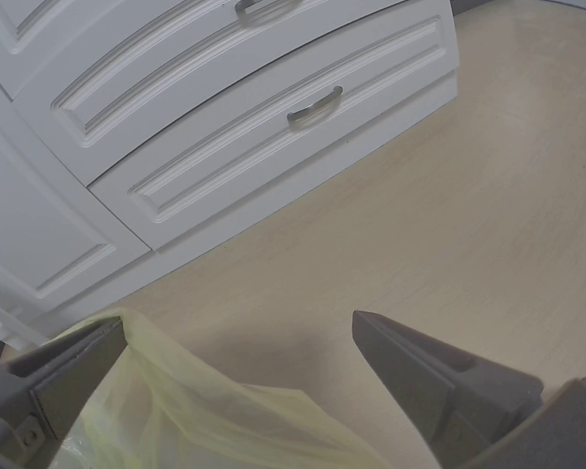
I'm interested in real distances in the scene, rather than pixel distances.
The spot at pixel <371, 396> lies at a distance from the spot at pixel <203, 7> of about 0.518 metres.
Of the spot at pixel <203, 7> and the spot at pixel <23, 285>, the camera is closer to the spot at pixel <203, 7>.
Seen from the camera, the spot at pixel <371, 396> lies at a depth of 0.259 metres.
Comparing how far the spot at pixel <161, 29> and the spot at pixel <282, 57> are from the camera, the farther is the spot at pixel <282, 57>.
